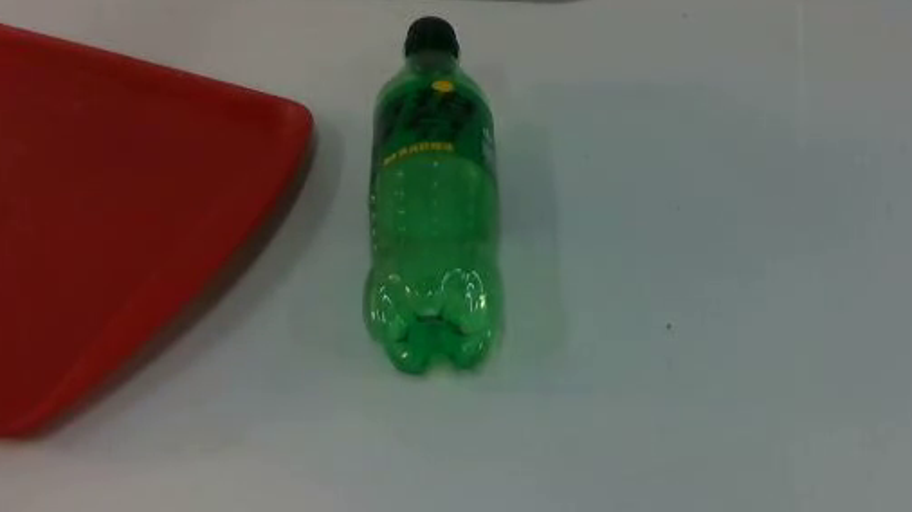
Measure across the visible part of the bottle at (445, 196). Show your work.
True span ~ 6.0 cm
Edge pixels: (370, 196), (496, 196)
Apparent span = 496 - 370 = 126 px
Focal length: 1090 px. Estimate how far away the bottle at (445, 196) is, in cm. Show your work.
Depth = focal length * true span / apparent span = 1090 * 6.0 / 126 = 51.9 cm
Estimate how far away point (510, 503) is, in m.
0.466
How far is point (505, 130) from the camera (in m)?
0.636
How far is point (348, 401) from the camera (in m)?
0.504
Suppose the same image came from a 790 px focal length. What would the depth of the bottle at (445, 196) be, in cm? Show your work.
Depth = focal length * true span / apparent span = 790 * 6.0 / 126 = 37.6 cm
